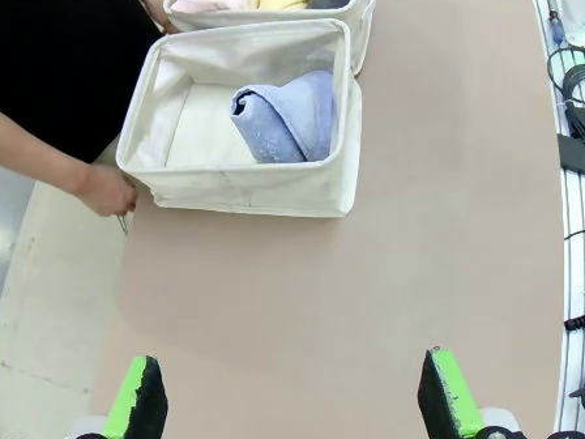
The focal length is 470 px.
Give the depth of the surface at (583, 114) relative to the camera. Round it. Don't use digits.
seventy-six centimetres
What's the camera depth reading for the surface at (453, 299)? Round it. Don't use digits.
fifty-five centimetres
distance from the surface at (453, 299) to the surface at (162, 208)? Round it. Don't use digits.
forty-one centimetres
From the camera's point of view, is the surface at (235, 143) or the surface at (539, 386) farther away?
the surface at (235, 143)
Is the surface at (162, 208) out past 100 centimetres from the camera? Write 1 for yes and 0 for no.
0
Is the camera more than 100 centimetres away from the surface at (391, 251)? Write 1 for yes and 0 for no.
0
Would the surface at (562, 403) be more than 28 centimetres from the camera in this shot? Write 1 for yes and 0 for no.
1
